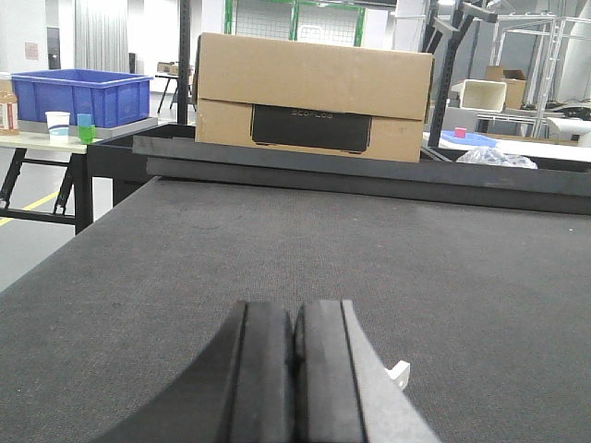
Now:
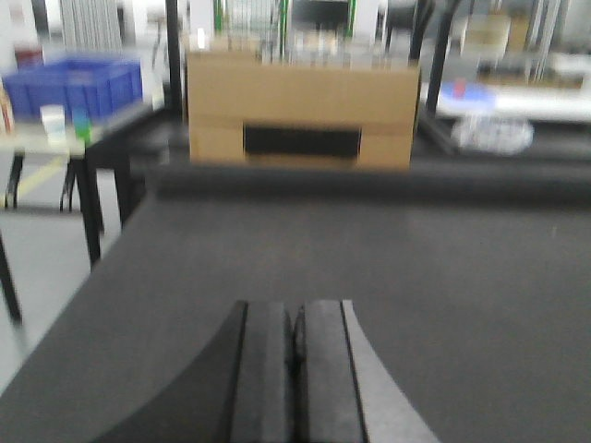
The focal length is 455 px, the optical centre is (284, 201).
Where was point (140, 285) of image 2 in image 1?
[132, 236]
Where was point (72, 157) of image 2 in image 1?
[73, 154]
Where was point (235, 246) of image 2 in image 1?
[235, 215]
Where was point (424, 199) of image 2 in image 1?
[433, 194]
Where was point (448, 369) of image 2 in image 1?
[471, 320]
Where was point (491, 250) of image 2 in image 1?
[507, 234]
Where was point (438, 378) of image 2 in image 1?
[460, 326]
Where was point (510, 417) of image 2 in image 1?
[546, 361]
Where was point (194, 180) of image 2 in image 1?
[196, 159]
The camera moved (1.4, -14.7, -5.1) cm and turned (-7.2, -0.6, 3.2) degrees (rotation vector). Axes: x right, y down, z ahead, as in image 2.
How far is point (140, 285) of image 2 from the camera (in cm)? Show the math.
Same point in image 1: (132, 236)
Lens distortion: small
Without the rotation = (132, 236) rotated by (7.2, 0.6, -3.2) degrees = (138, 187)
Shift in y = 187 - 285 = -98 px
Pixels from centre = 187 - 201 = -14 px
Depth = (focal length × move down - pixels from centre × move ahead) / shift = (455 × (-14.7) - (-14) × (-5.1)) / (-98) = (-6688.5 - 71.4) / (-98) = -6759.9 / (-98) = 69.0 cm
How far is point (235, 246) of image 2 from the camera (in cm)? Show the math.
Same point in image 1: (235, 215)
Lens distortion: small
Without the rotation = (235, 215) rotated by (7.2, 0.6, -3.2) degrees = (239, 160)
Shift in y = 160 - 246 = -86 px
Pixels from centre = 160 - 201 = -41 px
Depth = (focal length × move down - pixels from centre × move ahead) / shift = (455 × (-14.7) - (-41) × (-5.1)) / (-86) = (-6688.5 - 209.1) / (-86) = -6897.6 / (-86) = 80.2 cm
